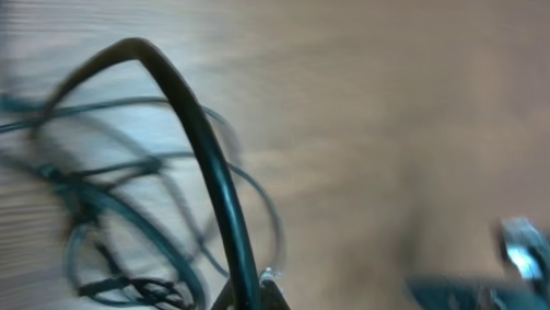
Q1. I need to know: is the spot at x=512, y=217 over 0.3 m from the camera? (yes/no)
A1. Yes.

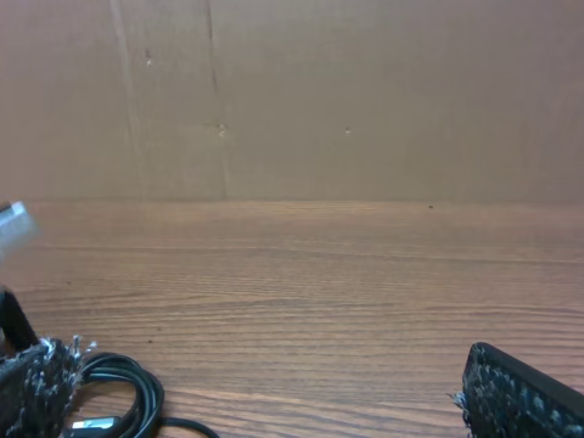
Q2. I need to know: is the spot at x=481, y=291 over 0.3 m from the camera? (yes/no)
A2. Yes.

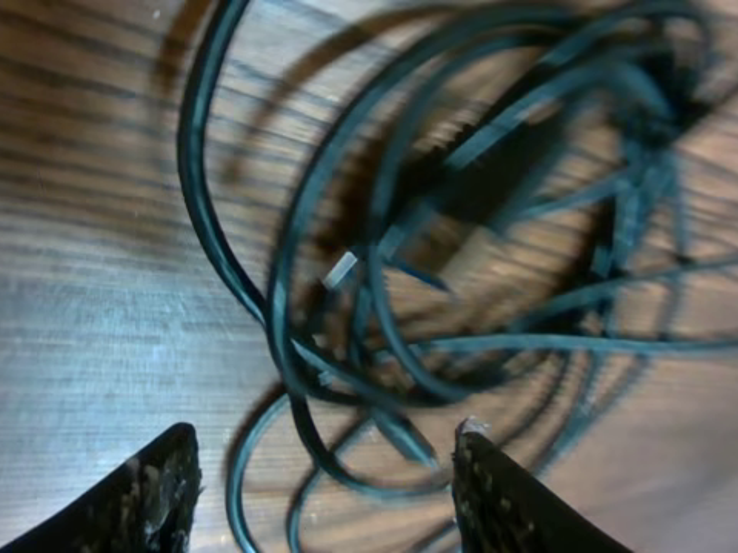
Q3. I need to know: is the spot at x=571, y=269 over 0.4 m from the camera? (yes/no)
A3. No.

